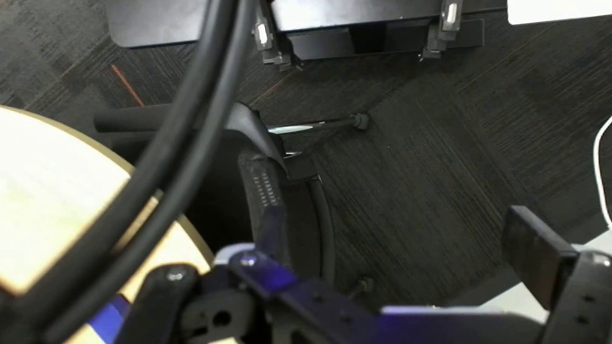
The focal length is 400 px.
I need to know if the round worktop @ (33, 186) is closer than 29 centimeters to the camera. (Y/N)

N

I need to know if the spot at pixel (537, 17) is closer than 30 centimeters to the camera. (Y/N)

N

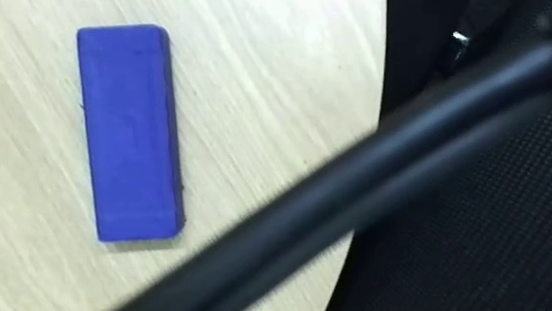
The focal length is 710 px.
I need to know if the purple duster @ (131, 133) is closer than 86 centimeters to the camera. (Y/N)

Y

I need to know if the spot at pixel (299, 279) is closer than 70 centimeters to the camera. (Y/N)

Y

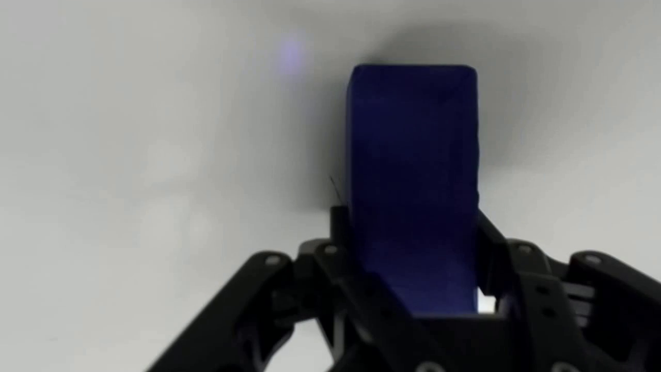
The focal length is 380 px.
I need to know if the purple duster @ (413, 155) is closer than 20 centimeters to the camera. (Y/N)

Y

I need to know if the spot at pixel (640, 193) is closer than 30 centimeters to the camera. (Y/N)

Y

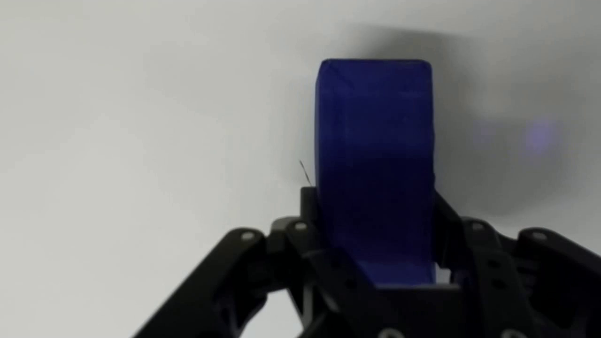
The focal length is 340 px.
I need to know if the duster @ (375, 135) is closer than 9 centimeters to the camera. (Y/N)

N

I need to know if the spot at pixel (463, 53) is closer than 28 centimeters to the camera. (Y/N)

Y

